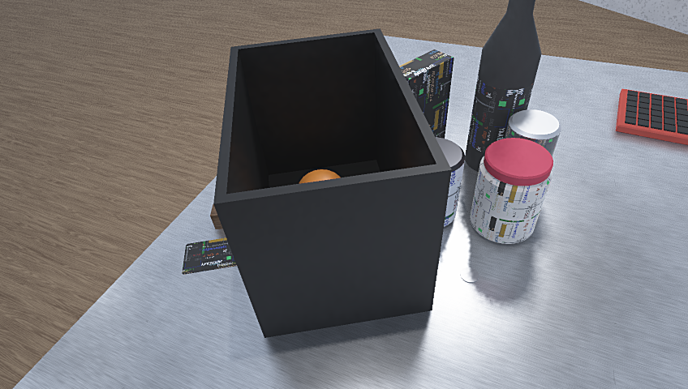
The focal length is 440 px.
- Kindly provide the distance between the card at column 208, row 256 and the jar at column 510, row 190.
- 0.404 m
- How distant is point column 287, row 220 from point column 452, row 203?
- 0.280 m
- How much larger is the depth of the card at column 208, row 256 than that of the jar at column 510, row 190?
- 0.085 m
